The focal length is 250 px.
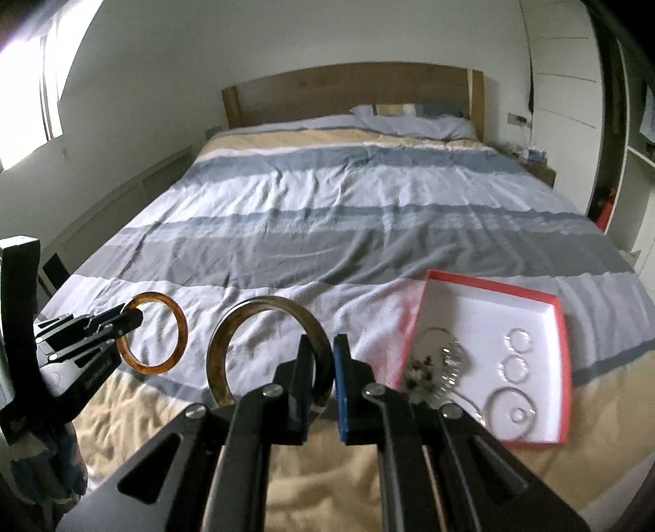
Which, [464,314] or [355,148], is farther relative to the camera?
[355,148]

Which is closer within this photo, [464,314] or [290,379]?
[290,379]

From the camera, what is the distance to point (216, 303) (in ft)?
1.22

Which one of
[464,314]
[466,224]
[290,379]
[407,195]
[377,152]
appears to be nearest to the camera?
[290,379]

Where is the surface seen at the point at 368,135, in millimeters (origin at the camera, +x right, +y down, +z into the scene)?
(232, -731, 1155)

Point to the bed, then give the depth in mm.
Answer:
(348, 228), 487 mm

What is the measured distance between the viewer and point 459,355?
256 millimetres

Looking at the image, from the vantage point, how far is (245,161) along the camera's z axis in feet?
3.50

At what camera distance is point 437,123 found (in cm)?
114.7

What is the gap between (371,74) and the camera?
1.22m

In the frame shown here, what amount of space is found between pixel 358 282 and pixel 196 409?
0.32 m

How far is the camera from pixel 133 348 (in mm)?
310

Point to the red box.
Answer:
(563, 348)

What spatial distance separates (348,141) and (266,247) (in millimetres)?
925

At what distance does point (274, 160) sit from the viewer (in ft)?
3.31

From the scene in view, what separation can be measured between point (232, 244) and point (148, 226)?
0.40 metres

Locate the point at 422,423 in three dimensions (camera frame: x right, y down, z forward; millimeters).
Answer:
(31, 46, 64)

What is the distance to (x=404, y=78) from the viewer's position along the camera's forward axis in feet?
3.90
